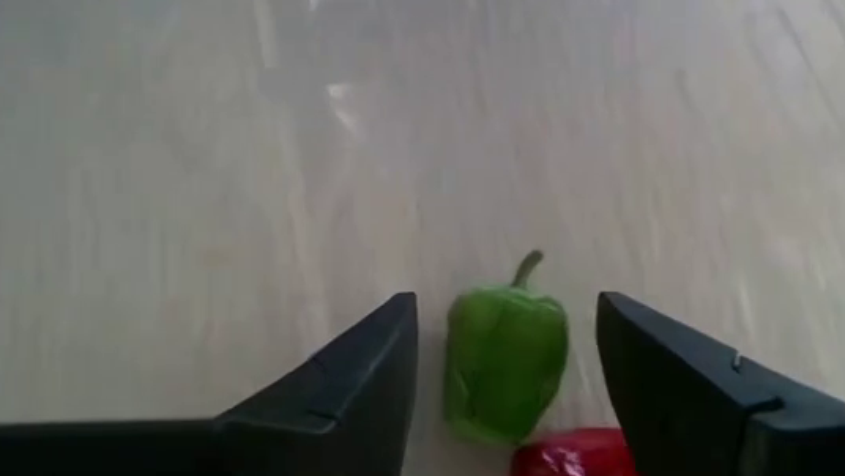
Compute the depth of the red pepper at (579, 470) in camera coordinates.
A. 4.8 centimeters
B. 7.0 centimeters
C. 10.2 centimeters
D. 14.9 centimeters
C.
Right or left: which way to slide the gripper toward the red pepper at (579, 470)?
A. right
B. left
A.
to point at the small green pepper at (505, 360) how must the gripper move in left right and up down
left by 0.3 centimeters / down by 0.8 centimeters
Which way, up or down in its own camera frame, should the end effector shift to point directly at the red pepper at (579, 470)?
A. up
B. down
B.
